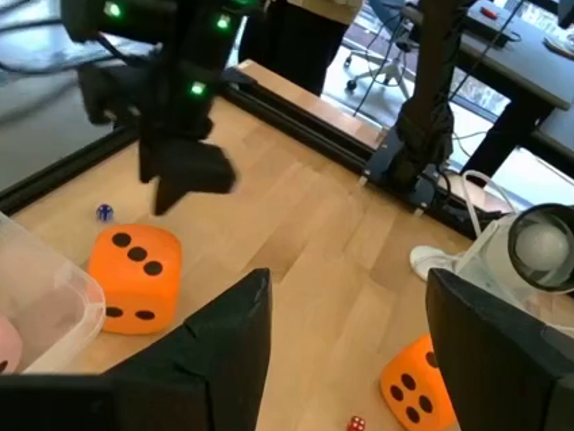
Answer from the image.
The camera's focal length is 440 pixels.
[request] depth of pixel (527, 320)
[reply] 3.0 in
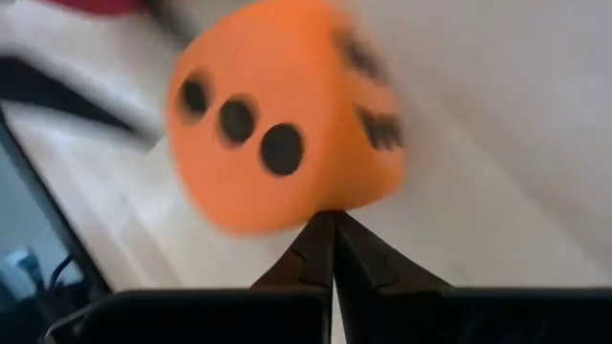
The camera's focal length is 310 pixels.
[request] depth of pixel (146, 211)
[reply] 10.4 in
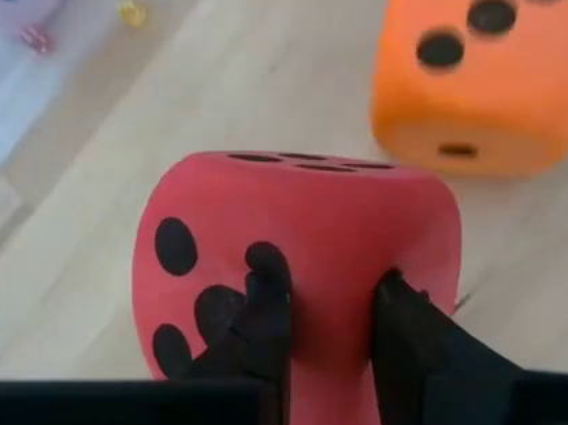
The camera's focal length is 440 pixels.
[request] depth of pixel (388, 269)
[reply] 3.9 in
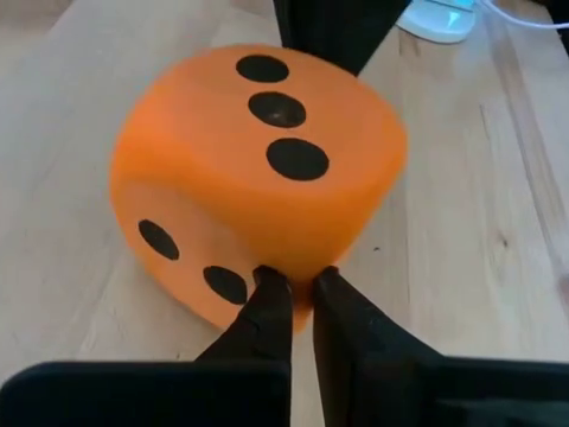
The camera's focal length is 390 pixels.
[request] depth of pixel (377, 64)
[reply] 13.0 in
